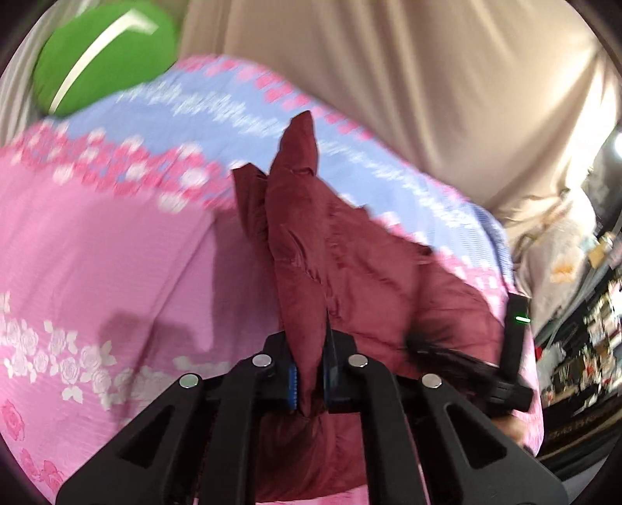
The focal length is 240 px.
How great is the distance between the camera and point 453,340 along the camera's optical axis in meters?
0.247

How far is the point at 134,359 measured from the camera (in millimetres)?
136

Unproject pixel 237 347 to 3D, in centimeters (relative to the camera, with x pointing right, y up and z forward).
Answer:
(-6.3, -8.3, 19.0)

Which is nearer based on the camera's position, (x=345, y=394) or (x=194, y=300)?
(x=345, y=394)

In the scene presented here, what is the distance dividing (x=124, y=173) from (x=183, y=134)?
0.396ft

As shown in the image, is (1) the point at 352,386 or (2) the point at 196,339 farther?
(2) the point at 196,339

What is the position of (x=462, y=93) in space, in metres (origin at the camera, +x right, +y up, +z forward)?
(0.356, 0.374, 0.381)

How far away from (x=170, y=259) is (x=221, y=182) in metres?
0.143

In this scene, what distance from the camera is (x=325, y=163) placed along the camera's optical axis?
1.432ft

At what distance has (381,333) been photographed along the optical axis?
0.212 meters

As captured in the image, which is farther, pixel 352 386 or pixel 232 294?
pixel 232 294

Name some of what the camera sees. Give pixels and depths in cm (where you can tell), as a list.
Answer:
- beige curtain [389,58]: 36.0 cm
- green cushion [105,54]

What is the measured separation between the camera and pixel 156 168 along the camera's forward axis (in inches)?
10.23

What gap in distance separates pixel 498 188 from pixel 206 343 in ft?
2.966

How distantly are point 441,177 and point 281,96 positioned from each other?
0.509 metres

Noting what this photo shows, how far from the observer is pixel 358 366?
7.3 cm

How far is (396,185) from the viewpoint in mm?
496

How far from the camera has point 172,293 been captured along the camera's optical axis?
0.616 ft
